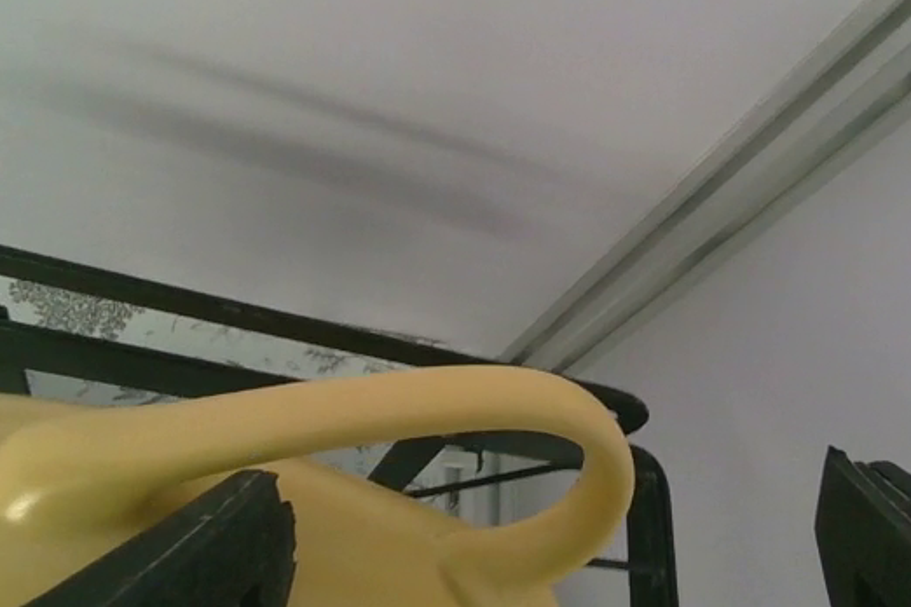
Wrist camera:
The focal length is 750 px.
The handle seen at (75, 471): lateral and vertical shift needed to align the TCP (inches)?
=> left: 2.5 inches, up: 0.2 inches
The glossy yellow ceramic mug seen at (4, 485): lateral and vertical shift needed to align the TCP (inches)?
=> left: 2.8 inches, up: 0.2 inches
